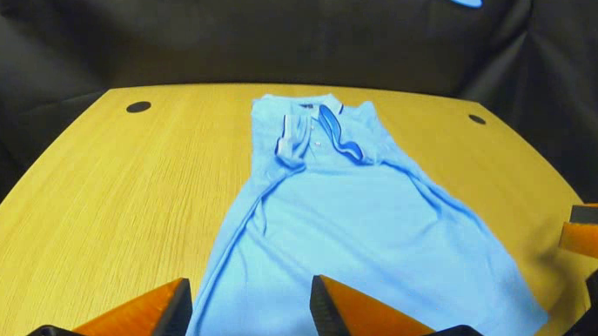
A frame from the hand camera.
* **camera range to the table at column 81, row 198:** 0.28 m.
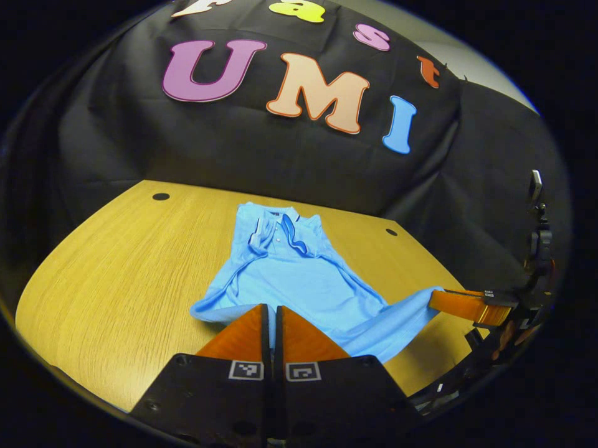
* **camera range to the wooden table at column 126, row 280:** 0.22 m.
